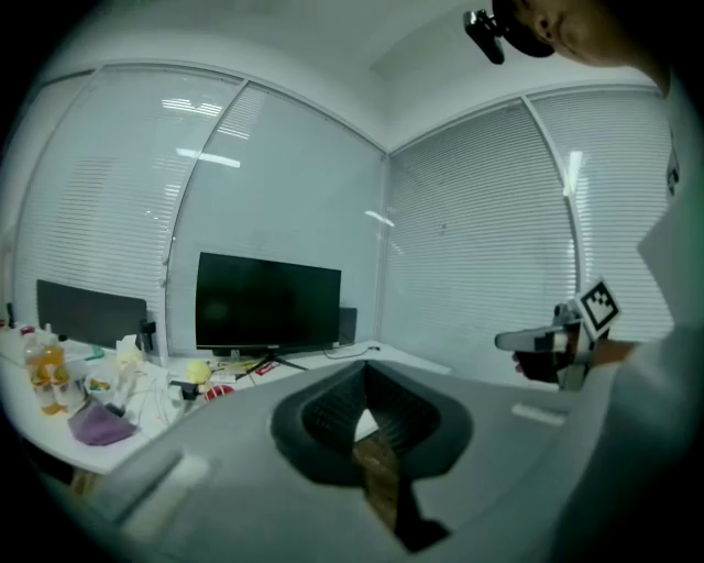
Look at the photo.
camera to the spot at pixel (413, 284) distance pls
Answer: I'd estimate 42 inches.
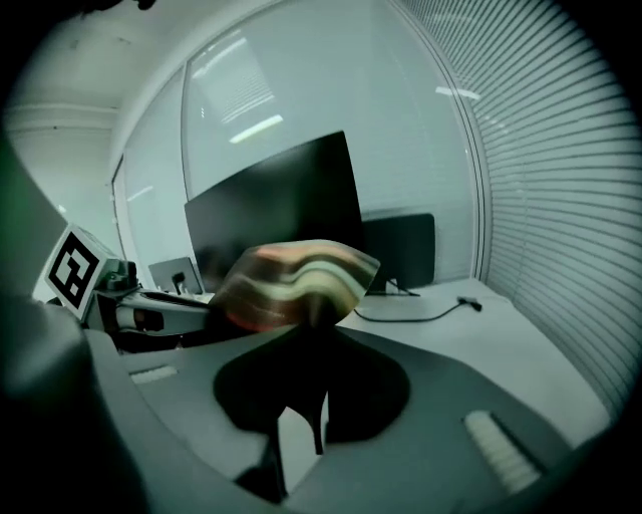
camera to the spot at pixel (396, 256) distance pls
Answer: I'd estimate 19 inches.
